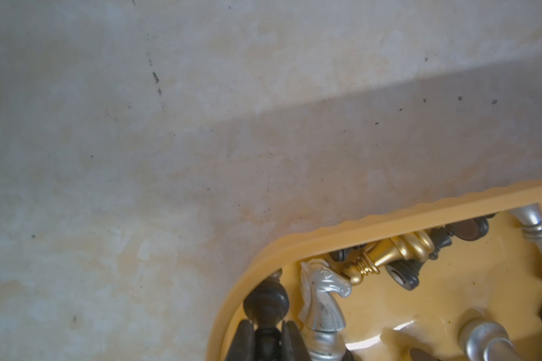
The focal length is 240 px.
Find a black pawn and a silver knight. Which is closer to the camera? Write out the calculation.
Black pawn: at (266, 302), depth ≈ 9.8 cm
Silver knight: at (321, 300), depth ≈ 13.8 cm
Compare the depths: 9.8 < 13.8
Answer: black pawn
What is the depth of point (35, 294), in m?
0.150
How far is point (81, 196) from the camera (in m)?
0.147
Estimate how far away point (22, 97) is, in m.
0.143
